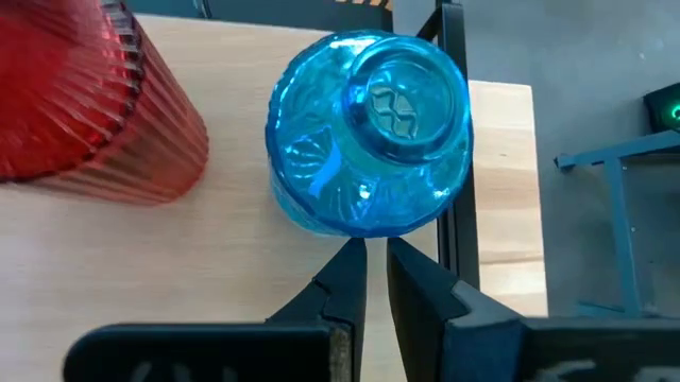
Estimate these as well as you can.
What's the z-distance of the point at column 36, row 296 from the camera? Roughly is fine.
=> 15 cm
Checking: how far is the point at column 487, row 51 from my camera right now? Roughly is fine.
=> 136 cm
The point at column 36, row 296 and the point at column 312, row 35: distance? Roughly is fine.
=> 18 cm
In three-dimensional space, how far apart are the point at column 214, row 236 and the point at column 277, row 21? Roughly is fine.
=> 117 cm
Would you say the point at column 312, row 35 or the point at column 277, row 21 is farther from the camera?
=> the point at column 277, row 21
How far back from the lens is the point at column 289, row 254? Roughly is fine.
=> 17 cm
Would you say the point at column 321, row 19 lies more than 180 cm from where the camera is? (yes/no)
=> no
